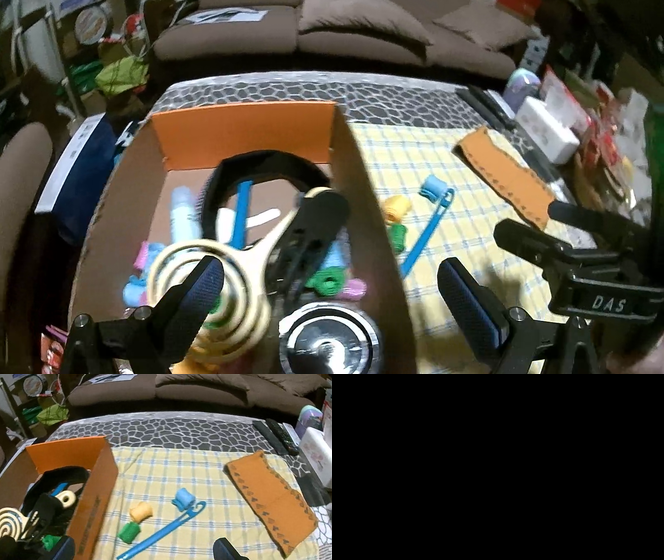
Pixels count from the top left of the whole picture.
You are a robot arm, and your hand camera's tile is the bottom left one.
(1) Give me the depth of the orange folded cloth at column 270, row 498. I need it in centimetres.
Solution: about 25.0 cm
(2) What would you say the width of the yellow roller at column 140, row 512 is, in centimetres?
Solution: about 3.9 cm
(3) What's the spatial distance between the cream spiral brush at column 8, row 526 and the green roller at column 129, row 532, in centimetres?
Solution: about 20.2 cm
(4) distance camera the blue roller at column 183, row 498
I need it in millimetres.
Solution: about 269 mm
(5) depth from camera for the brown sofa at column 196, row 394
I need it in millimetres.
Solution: about 791 mm
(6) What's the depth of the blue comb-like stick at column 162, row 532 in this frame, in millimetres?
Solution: about 253 mm
